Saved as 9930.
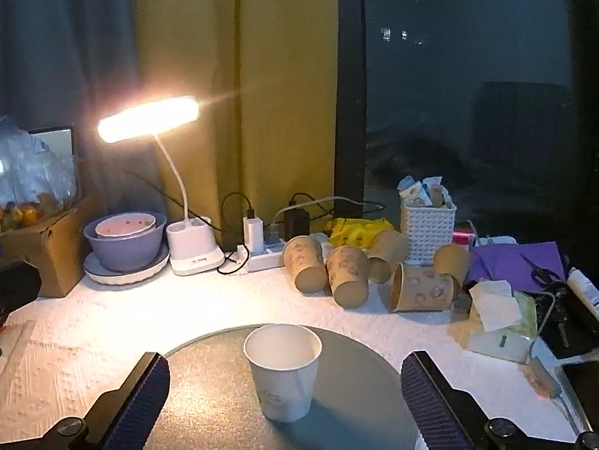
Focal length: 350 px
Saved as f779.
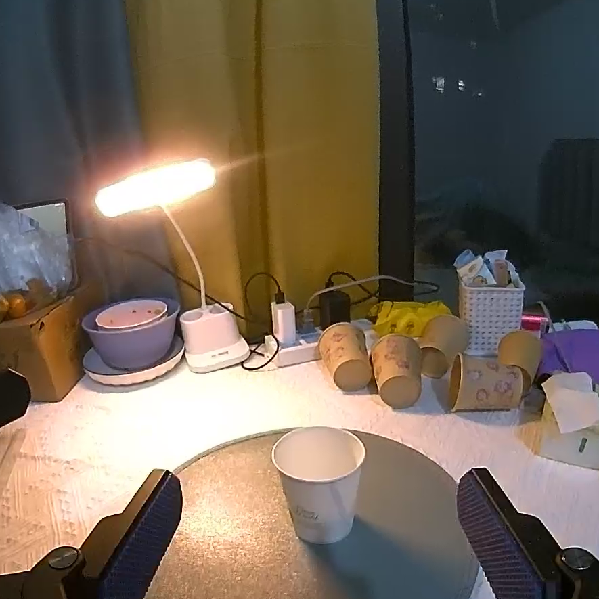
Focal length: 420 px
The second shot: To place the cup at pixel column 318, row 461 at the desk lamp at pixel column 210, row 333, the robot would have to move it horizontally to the left in the image.
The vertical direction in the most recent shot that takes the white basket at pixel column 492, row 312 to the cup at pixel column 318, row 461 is down.
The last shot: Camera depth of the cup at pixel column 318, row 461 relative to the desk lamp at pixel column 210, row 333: closer.
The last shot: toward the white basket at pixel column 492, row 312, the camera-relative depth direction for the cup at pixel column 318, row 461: farther
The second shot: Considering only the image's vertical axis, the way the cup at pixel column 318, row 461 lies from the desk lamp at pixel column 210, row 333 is down.
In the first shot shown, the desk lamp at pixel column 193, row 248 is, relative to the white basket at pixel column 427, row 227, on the left.
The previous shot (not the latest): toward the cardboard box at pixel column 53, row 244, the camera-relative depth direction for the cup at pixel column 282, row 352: farther
